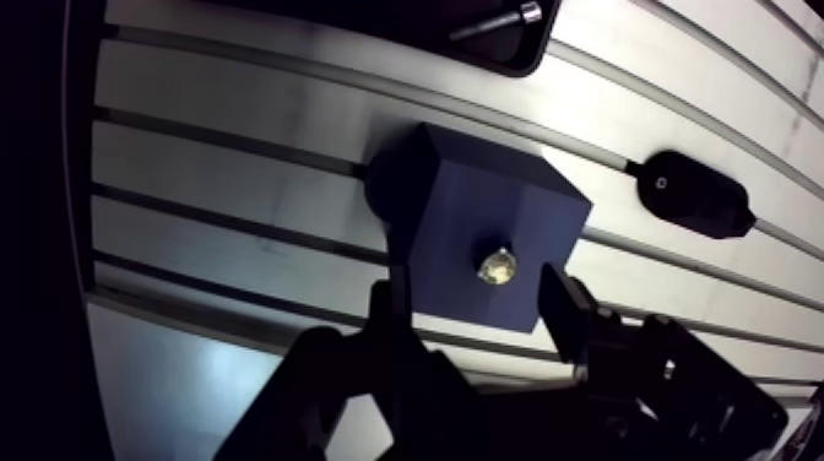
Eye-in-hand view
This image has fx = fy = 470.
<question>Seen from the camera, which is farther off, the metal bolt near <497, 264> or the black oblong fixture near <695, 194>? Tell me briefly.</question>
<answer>The black oblong fixture, by depth.</answer>
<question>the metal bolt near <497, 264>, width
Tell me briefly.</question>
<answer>Around 0.016 metres, I'd say.</answer>
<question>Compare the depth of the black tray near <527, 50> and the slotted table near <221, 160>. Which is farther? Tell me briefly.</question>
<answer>The slotted table, I'd say.</answer>
